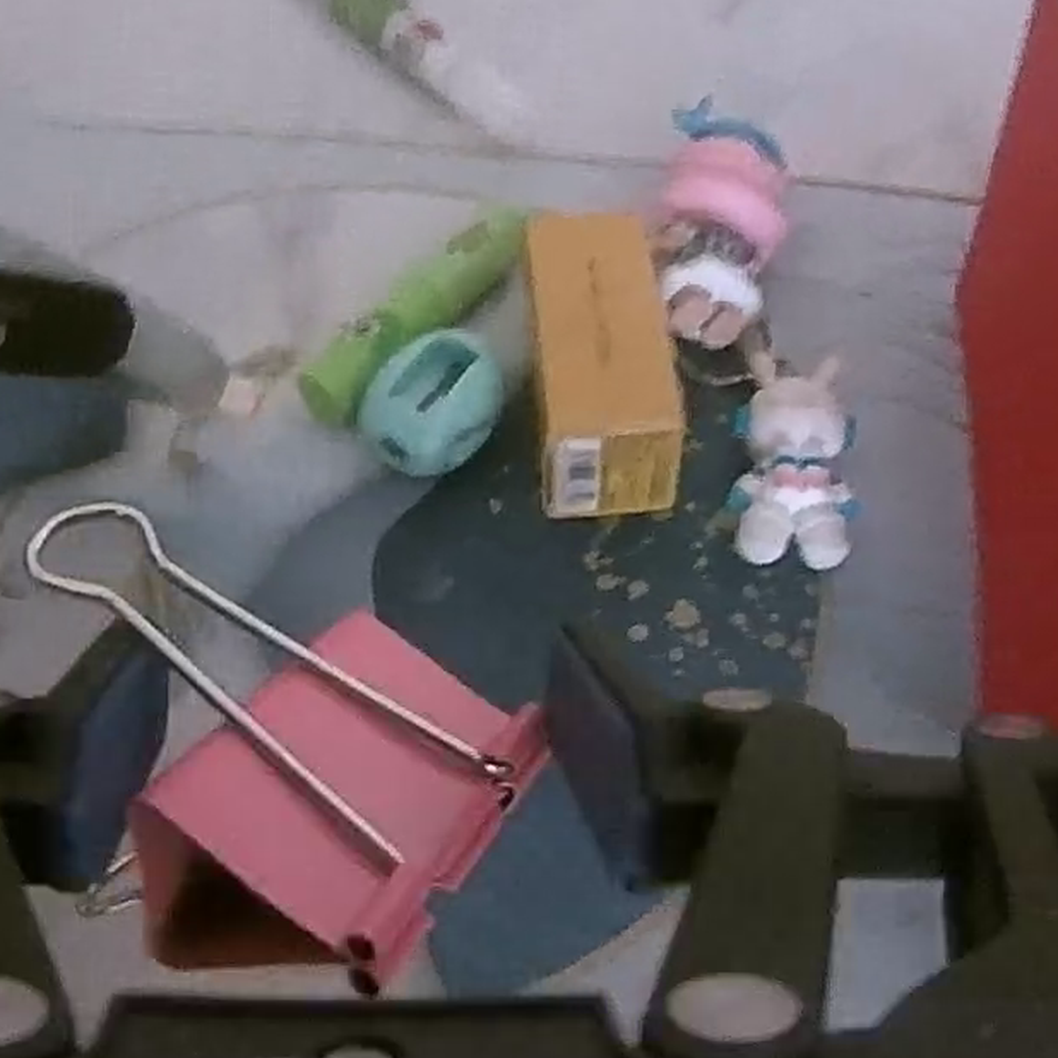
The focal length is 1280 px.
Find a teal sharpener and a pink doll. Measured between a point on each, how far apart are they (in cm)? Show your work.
Teal sharpener: at (425, 403), depth ≈ 29.6 cm
Pink doll: at (719, 223), depth ≈ 31.6 cm
Offset in the image plane ≈ 8.9 cm
Depth offset = 31.6 - 29.6 = 2.0 cm
Distance = √(offset in the image plane² + depth offset²) = √(8.9² + 2.0²) = 9.1 cm
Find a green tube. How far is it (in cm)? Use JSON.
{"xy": [416, 300], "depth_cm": 31.8}
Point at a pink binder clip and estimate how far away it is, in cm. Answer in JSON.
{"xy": [279, 815], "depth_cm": 12.3}
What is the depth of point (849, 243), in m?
0.34
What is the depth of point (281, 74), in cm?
41.6
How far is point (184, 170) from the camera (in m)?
0.39
